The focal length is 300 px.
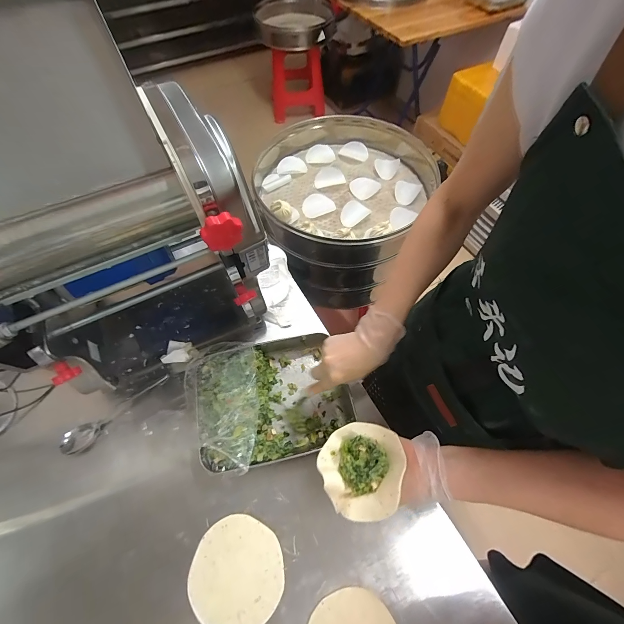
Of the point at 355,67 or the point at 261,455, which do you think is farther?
the point at 355,67

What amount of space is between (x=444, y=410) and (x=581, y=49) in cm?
41.0

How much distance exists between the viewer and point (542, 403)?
263mm

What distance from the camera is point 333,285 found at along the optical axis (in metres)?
0.898

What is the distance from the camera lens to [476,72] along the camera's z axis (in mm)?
1435

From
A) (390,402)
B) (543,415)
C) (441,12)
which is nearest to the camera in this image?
(543,415)

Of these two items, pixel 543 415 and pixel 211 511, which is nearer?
pixel 543 415

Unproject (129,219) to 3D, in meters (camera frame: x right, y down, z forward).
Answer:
(-0.204, -0.103, 0.338)

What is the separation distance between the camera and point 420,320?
1.670 feet

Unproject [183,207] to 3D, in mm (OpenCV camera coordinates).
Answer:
(-151, -122, 353)

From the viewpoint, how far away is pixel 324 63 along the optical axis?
79.68 inches

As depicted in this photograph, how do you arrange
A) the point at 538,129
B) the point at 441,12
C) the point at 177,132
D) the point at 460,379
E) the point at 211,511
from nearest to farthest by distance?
the point at 538,129 → the point at 177,132 → the point at 460,379 → the point at 211,511 → the point at 441,12

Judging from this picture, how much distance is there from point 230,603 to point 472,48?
2.400 metres

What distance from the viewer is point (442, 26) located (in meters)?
1.425

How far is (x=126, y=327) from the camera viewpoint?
61.2 centimetres

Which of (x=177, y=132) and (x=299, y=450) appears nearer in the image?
(x=177, y=132)

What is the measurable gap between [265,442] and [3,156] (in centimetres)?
49.8

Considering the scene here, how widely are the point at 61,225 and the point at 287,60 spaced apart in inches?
96.16

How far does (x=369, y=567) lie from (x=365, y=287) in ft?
2.122

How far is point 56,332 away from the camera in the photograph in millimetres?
475

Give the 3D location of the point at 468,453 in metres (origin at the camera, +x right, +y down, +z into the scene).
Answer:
(0.191, 0.172, 0.369)

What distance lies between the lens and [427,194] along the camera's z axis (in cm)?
89.2

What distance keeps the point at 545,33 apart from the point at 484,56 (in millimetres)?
2065
